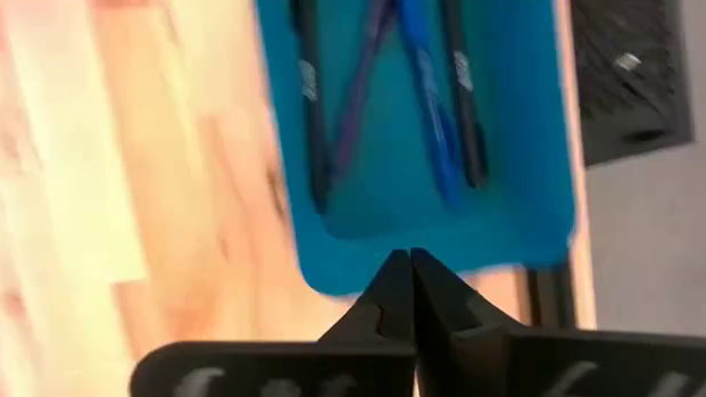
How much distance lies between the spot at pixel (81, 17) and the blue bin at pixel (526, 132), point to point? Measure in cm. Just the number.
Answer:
24.2
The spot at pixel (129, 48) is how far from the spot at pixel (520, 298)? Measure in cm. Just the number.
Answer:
27.2
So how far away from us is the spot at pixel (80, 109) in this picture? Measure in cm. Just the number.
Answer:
20.1
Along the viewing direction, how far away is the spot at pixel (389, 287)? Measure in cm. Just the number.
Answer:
7.9
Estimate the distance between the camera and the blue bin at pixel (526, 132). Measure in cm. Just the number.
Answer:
18.7
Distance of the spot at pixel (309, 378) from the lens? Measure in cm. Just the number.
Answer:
3.5
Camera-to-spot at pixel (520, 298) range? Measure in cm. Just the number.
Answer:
23.1
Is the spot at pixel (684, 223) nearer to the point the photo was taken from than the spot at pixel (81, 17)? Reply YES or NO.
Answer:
NO.
